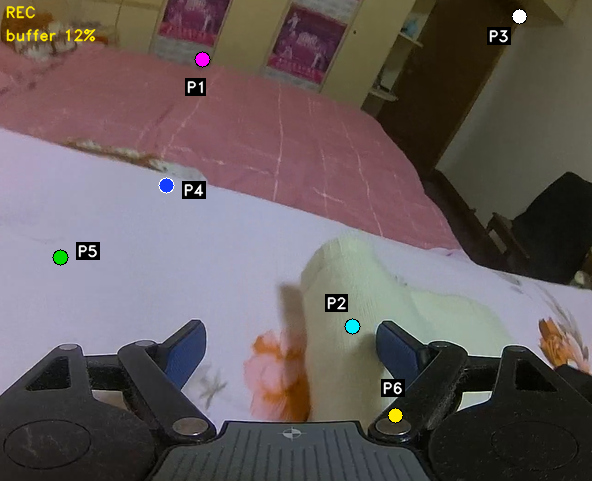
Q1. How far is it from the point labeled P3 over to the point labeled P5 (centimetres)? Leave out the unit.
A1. 375

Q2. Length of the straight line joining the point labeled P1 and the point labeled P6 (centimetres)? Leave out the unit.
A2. 239

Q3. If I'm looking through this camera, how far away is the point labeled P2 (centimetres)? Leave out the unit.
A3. 16

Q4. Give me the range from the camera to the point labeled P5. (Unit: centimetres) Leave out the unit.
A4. 18

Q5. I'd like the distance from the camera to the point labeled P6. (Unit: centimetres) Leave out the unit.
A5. 6

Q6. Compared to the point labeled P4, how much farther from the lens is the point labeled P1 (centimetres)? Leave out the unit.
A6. 176

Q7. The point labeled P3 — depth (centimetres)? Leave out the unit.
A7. 228

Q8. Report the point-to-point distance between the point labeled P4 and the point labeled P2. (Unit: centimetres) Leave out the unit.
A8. 19

